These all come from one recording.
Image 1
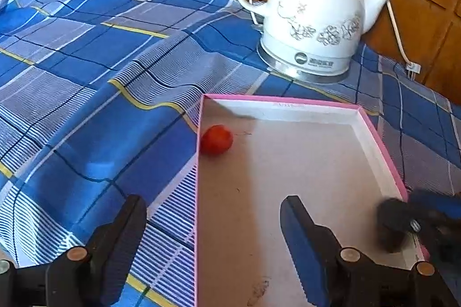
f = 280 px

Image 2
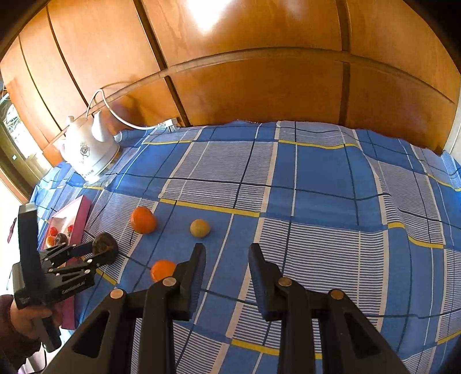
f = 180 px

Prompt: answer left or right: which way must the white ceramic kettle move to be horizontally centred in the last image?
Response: right

